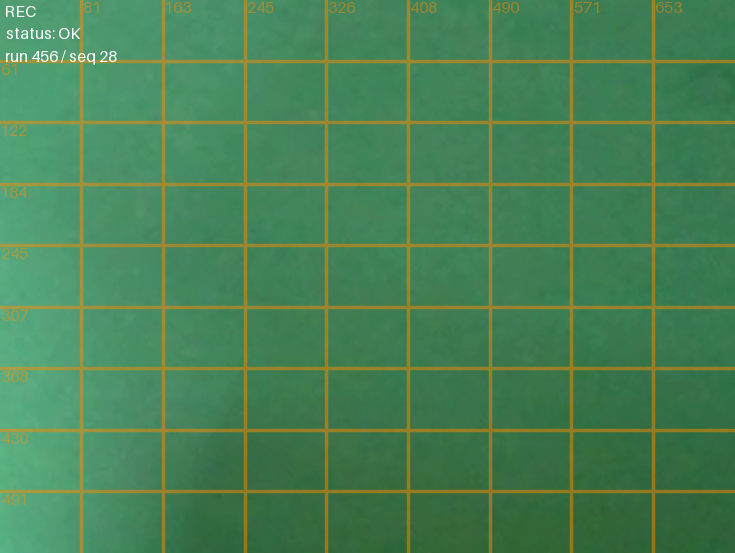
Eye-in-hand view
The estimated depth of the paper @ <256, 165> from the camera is 72 mm.
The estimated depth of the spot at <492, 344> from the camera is 71 mm.
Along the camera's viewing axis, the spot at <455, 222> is 69 mm out.
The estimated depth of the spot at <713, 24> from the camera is 59 mm.
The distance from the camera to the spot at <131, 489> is 89 mm.
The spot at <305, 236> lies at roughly 73 mm from the camera.
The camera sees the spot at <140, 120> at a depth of 74 mm.
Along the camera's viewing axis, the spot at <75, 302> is 84 mm out.
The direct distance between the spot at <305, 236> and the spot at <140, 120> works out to 14 mm.
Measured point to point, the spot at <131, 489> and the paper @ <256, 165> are 32 mm apart.
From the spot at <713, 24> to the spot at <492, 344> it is 23 mm.
